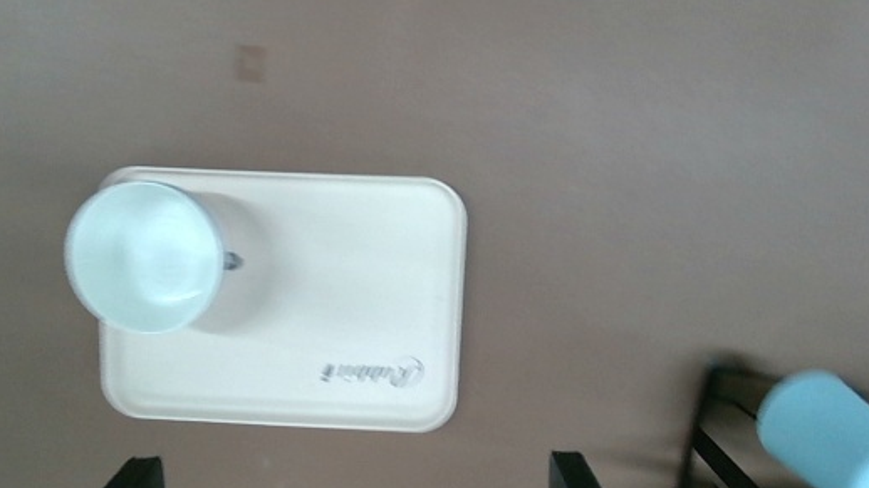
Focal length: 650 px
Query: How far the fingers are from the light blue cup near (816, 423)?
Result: 40.7 cm
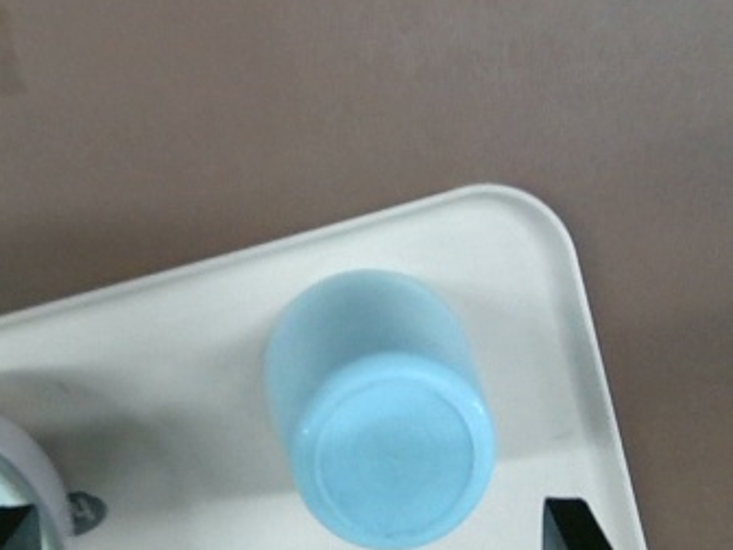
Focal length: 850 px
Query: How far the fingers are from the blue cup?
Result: 7.1 cm
